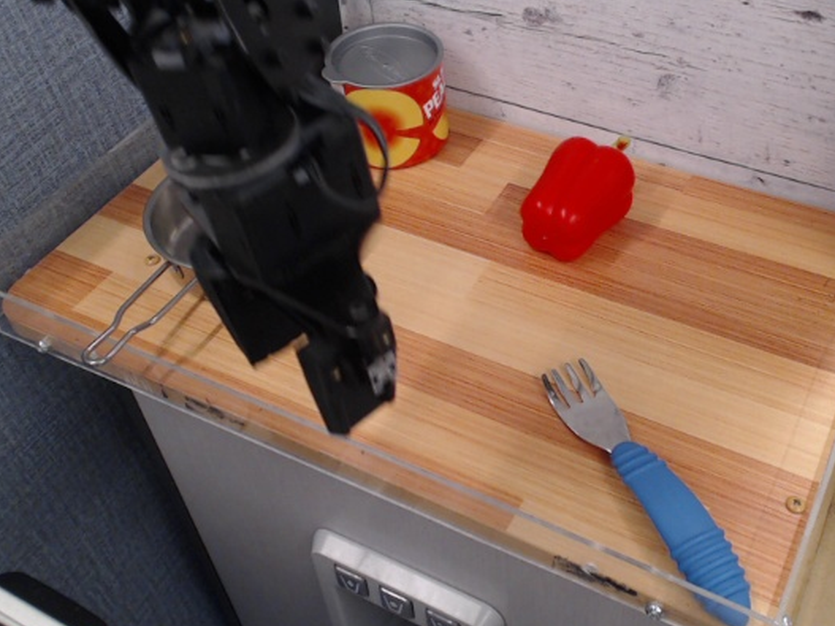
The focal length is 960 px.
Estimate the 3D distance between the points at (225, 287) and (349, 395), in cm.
6.5
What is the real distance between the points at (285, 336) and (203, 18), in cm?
14.3
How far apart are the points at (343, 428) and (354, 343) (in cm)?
4.0
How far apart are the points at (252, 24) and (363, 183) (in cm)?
7.3
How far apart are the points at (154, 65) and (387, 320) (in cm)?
10.2
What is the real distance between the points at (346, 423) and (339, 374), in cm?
2.7
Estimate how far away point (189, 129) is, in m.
0.262
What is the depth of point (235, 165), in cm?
26.6
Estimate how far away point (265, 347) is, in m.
0.363
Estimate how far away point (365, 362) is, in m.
0.294
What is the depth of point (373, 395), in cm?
33.1
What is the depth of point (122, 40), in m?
0.257
